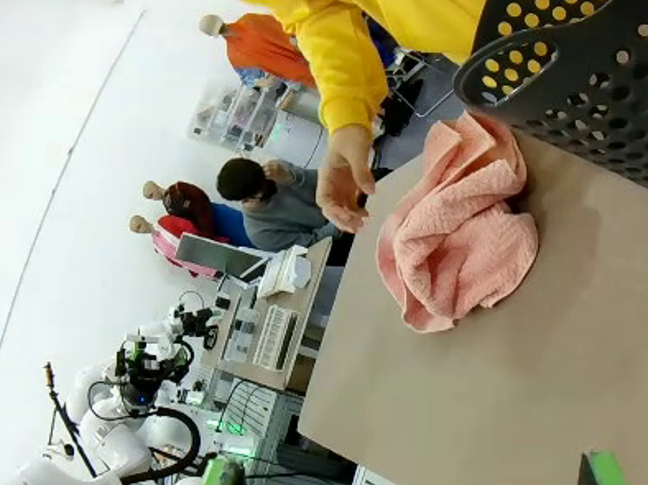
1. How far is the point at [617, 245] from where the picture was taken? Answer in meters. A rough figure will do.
The depth of the point at [617, 245] is 0.5 m.
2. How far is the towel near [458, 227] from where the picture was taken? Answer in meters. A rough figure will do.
The depth of the towel near [458, 227] is 0.8 m.
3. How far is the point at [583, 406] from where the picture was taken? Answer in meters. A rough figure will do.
The depth of the point at [583, 406] is 0.5 m.
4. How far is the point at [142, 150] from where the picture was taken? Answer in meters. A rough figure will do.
The depth of the point at [142, 150] is 4.7 m.
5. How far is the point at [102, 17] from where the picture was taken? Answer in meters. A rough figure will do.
The depth of the point at [102, 17] is 4.7 m.
